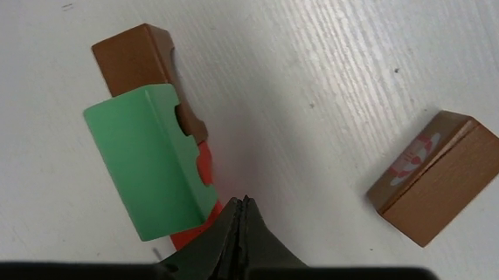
If this photo were flipped top-to-bottom, which side of the green block @ <147, 153> would the brown block @ <455, 157> be on: left or right? Answer in JSON. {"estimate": "right"}
A curtain drawn across the picture starting from the right side would cover which first, the brown block @ <455, 157> or the green block @ <147, 153>? Answer in JSON. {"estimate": "the brown block"}
